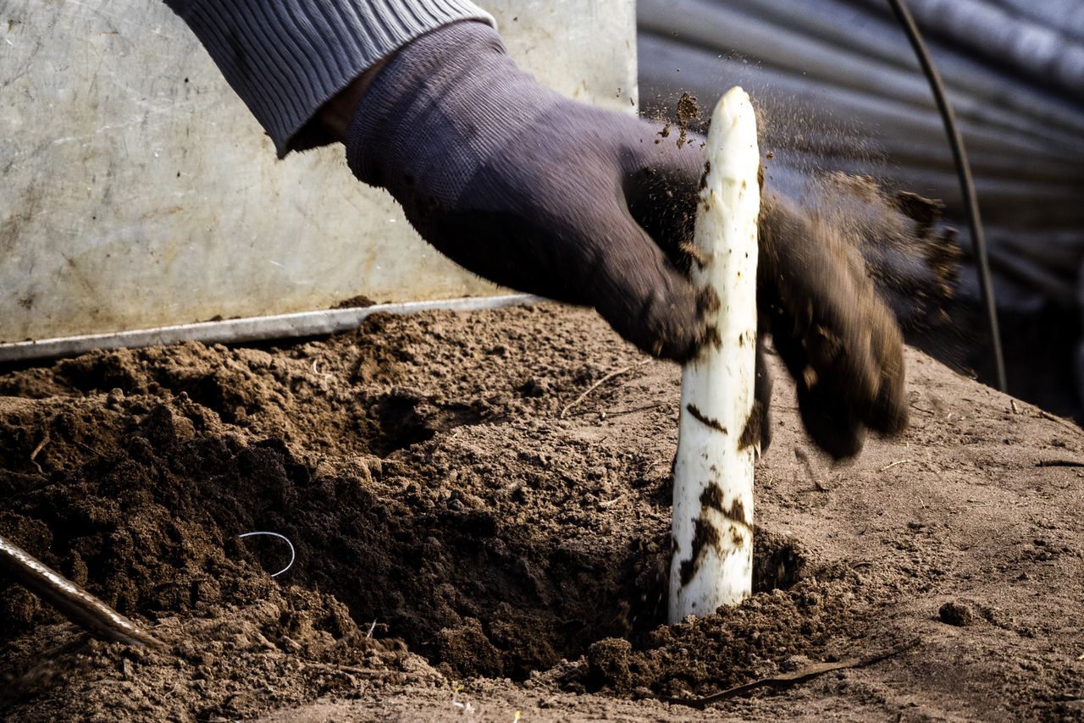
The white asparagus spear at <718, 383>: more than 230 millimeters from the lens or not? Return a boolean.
True
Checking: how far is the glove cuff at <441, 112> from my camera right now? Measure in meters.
0.539 meters
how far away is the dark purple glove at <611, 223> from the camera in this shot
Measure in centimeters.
52.6 centimeters
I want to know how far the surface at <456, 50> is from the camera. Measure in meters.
0.551 meters
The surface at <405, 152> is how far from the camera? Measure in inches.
21.3 inches
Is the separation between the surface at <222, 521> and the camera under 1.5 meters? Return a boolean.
True
